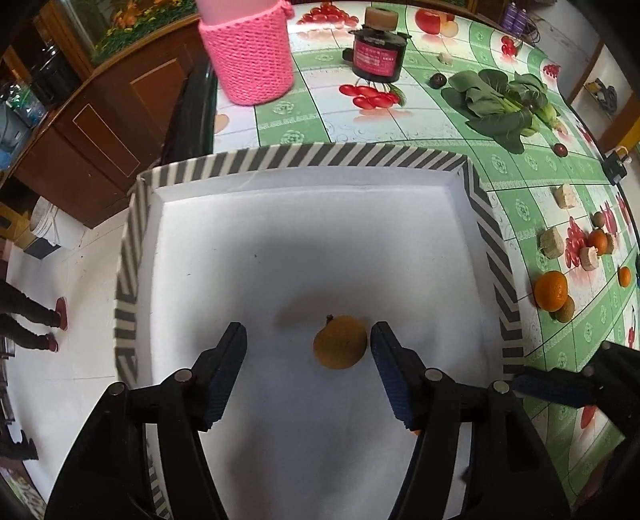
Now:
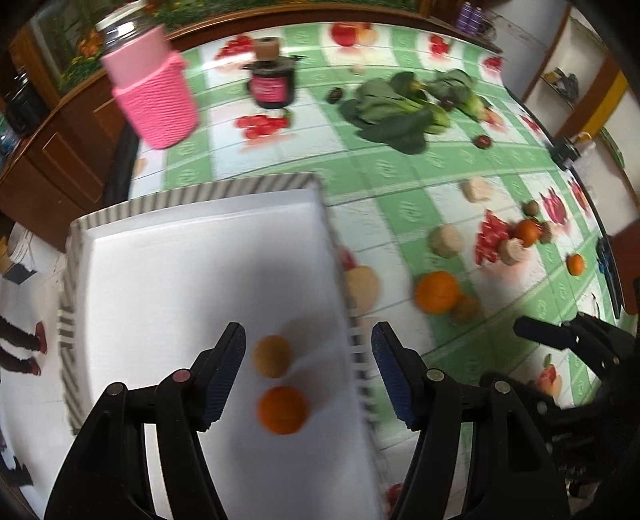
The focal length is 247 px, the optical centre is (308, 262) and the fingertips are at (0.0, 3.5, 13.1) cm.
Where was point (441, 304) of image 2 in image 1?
[559, 302]
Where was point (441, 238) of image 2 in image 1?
[552, 240]
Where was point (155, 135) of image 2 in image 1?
[247, 86]
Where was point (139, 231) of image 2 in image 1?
[230, 195]
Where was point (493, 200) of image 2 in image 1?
[574, 208]
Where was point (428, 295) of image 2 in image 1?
[550, 293]
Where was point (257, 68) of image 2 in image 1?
[368, 36]
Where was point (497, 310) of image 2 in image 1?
[578, 312]
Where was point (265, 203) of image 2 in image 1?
[400, 179]
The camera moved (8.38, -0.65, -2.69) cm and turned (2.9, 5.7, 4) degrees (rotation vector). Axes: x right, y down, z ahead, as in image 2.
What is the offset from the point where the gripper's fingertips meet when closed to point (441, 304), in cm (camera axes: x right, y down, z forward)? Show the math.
In image 1: (559, 302)
Lens distortion: too large to triangulate
Depth ≈ 15.4 cm
Right of the camera ≈ 9.4 cm
Down from the camera ≈ 3.0 cm
Offset = (right, down, depth) - fingertips = (9.4, 3.0, 15.4) - (0.0, 3.5, 13.1) = (9.4, -0.5, 2.3) cm
If I closed now, would that point be between the fingertips? no
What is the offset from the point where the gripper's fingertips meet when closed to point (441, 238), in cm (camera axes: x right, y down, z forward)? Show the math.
In image 1: (552, 240)
Lens distortion: too large to triangulate
Depth ≈ 18.0 cm
Right of the camera ≈ 10.8 cm
Down from the camera ≈ -2.0 cm
Offset = (right, down, depth) - fingertips = (10.8, -2.0, 18.0) - (0.0, 3.5, 13.1) = (10.8, -5.5, 4.9) cm
If I closed now, would that point be between the fingertips? no
